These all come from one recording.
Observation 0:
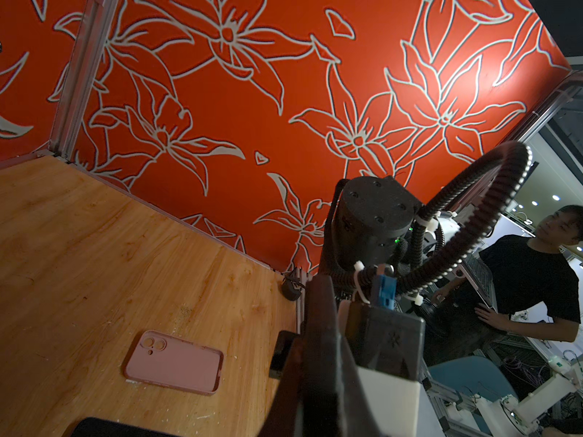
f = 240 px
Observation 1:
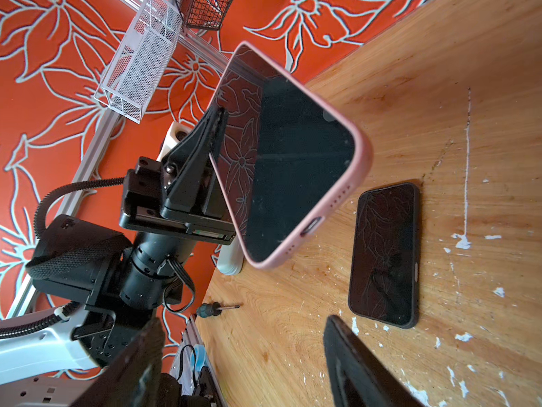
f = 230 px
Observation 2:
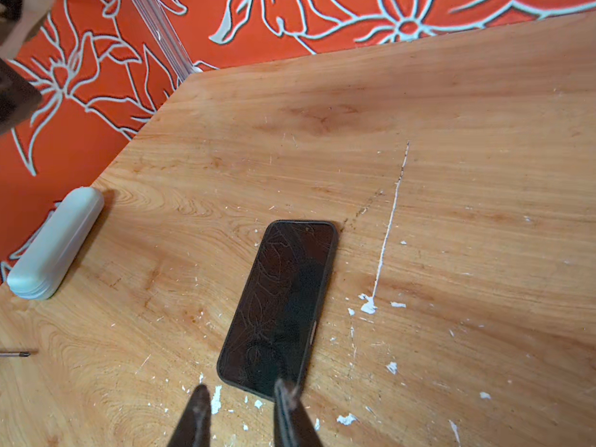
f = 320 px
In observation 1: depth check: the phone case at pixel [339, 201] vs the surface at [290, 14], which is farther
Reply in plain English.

The surface at [290, 14] lies farther out.

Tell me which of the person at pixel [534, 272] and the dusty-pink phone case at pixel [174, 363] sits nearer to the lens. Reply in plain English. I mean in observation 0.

Looks like the dusty-pink phone case.

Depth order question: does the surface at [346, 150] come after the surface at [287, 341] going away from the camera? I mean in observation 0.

Yep

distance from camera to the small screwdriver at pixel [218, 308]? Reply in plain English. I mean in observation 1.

56.3 cm.

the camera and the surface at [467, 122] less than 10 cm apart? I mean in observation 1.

Nope

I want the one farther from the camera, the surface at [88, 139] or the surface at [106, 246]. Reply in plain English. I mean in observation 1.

It would be the surface at [88, 139].

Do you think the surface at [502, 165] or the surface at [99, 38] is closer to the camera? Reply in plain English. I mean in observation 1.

The surface at [502, 165] is closest.

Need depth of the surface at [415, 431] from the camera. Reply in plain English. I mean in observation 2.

Roughly 21.1 cm.

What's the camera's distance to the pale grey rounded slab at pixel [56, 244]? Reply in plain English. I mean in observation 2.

The camera is 41.5 cm from the pale grey rounded slab at pixel [56, 244].

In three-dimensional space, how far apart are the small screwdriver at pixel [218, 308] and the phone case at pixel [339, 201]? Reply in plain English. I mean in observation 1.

~55.5 cm

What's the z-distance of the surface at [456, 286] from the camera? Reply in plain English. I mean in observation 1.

22.9 cm or so.

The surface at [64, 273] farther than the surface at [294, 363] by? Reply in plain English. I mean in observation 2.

The surface at [64, 273] is farther by 17.1 cm.

